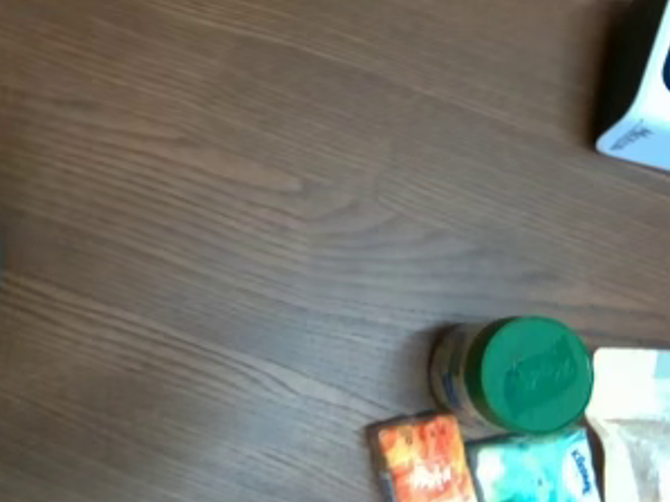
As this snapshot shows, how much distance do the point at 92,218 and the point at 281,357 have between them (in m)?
0.152

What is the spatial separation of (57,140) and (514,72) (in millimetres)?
321

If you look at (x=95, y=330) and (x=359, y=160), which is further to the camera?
(x=359, y=160)

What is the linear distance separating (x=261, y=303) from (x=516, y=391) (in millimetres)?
165

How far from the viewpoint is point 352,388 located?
47.9 cm

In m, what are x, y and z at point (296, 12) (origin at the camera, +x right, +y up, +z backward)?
(-0.028, 0.166, -0.513)

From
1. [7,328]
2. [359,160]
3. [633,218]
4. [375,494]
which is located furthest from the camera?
[633,218]

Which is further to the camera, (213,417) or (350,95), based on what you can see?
(350,95)

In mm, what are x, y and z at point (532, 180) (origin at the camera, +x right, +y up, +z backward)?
(134, 48, -529)

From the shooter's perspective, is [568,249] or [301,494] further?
[568,249]

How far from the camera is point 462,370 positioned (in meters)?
0.434

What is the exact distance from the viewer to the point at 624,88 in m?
0.513

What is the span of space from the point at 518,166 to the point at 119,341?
0.298m

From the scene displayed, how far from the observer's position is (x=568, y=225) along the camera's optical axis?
1.736 feet

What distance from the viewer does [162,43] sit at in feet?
1.606

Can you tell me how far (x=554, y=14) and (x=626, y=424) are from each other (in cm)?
29.1

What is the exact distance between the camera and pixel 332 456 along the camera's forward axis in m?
0.469

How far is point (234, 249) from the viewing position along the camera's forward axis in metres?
0.477

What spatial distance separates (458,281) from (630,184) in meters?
0.146

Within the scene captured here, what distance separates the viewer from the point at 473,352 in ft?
1.397

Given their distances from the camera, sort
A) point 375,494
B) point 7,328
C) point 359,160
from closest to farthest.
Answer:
point 7,328 < point 375,494 < point 359,160

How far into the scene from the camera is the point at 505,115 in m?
0.533

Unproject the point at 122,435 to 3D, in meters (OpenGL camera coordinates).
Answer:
(-0.134, -0.117, -0.443)
